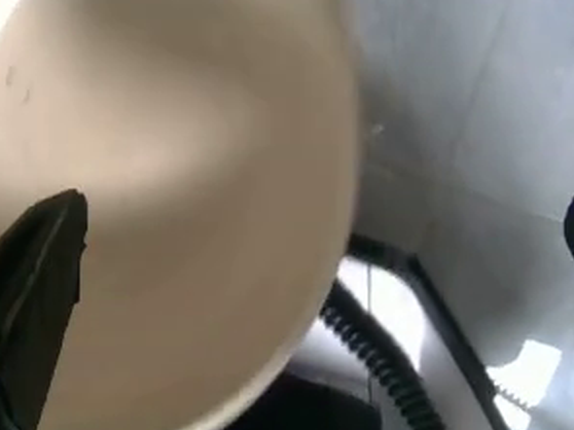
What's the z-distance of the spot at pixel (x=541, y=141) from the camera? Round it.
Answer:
The camera sees the spot at pixel (x=541, y=141) at a depth of 24 inches.
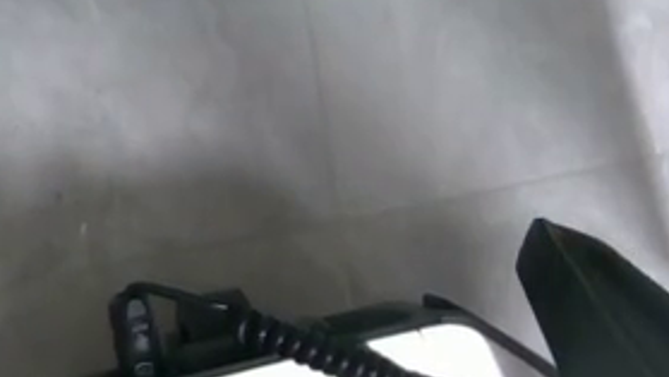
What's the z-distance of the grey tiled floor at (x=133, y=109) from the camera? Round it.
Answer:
The camera sees the grey tiled floor at (x=133, y=109) at a depth of 25 inches.
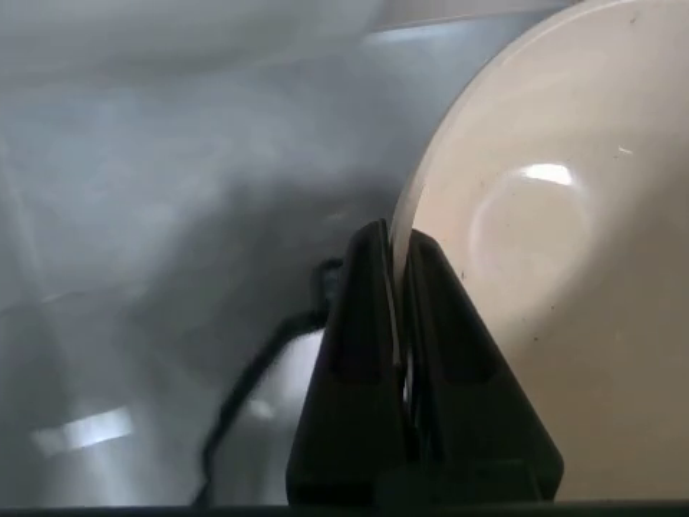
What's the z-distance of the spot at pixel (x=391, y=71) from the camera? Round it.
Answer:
The camera sees the spot at pixel (x=391, y=71) at a depth of 25 inches.
